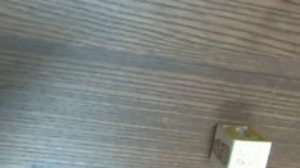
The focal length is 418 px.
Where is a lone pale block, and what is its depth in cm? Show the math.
Location: (243, 157)
Opposite edges: (211, 147), (268, 158)
Apparent size = √((268 − 211)² + (158 − 147)²) = 58 px
Real size ≈ 4.2 cm
Distance from the camera = focal length × real size ÷ apparent size = 418 × 4.2 ÷ 58 = 30.3 cm
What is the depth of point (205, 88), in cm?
31.1
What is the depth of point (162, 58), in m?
0.30
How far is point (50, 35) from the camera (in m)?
0.28
